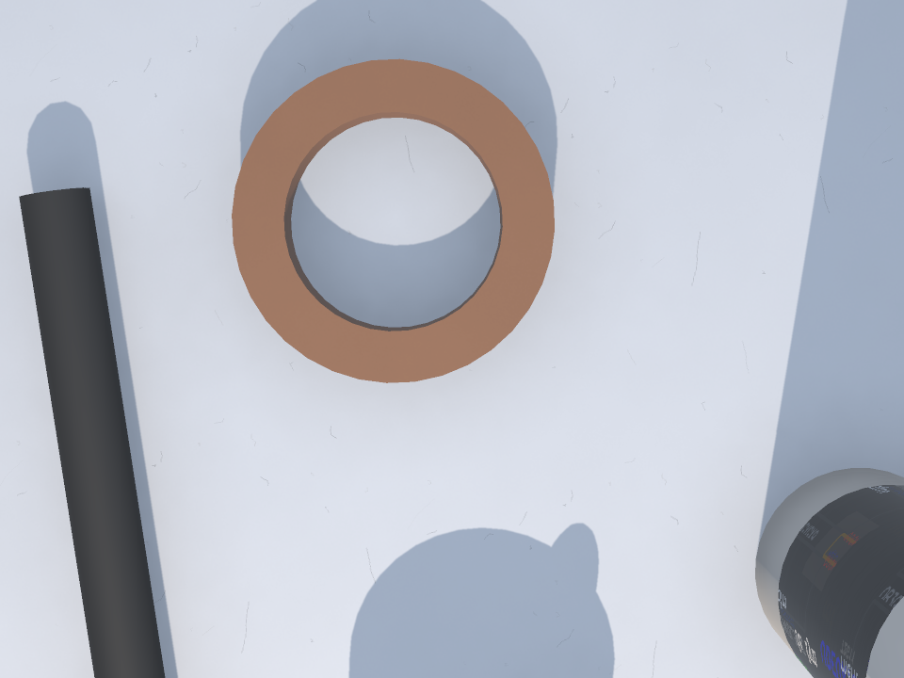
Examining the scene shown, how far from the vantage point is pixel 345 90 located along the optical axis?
0.528m

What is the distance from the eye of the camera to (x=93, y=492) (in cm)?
53.6

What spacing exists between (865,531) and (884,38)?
0.614 ft

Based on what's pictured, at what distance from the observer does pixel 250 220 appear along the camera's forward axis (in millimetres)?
531

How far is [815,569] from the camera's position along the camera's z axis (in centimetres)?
48.7

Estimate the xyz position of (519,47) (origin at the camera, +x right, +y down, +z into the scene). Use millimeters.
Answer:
(24, -105, 551)

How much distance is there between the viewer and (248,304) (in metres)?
0.557

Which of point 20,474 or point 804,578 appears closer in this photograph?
point 804,578

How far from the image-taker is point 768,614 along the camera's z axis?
551 mm

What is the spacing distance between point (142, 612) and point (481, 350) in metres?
0.152

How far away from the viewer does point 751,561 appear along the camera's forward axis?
0.564 meters

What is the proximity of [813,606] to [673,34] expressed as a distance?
210 mm

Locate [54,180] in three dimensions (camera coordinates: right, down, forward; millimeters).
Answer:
(-144, -57, 554)

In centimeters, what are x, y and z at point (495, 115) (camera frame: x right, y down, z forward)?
(1.5, -7.7, 52.9)

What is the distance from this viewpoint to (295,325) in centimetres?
53.4

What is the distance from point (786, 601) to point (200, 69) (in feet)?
0.909

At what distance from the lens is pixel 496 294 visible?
0.533m

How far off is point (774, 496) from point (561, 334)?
98 mm
